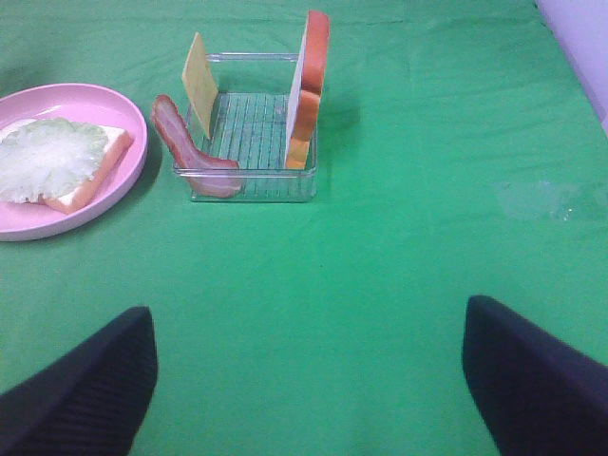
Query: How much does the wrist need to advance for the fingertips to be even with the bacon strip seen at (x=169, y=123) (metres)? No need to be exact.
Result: Approx. 0.33m
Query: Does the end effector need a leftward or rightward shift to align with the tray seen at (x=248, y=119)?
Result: Left
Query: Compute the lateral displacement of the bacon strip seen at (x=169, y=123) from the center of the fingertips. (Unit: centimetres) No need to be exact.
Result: 11cm to the left
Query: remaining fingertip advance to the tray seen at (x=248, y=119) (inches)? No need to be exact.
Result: Approx. 17in
